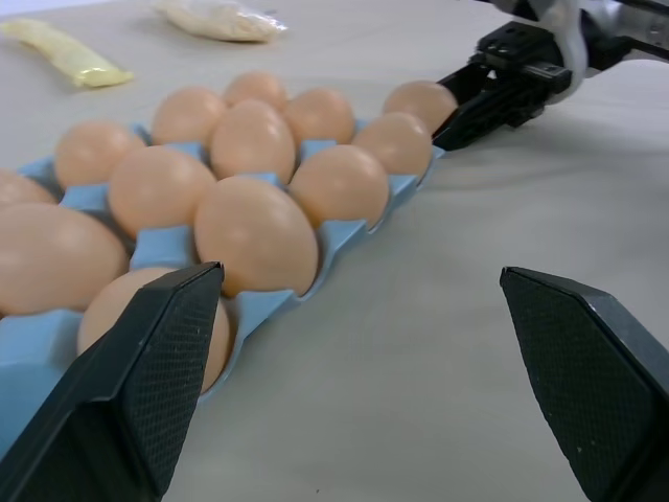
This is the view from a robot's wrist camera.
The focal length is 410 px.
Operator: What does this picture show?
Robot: A blue tray of brown eggs sits on a pale surface, with dark gripper fingers in the foreground, another robotic gripper at the far end of the tray, and two packets in the background.
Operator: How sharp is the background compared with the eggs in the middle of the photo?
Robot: Slightly softer and blurrier
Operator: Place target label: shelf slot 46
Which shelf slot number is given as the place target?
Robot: The place target is shelf slot 46.
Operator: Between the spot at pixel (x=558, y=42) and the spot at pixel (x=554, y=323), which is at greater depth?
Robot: The spot at pixel (x=558, y=42).
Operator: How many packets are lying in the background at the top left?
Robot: There are two packets.
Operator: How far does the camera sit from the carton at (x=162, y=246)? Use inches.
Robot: 5.5 in.
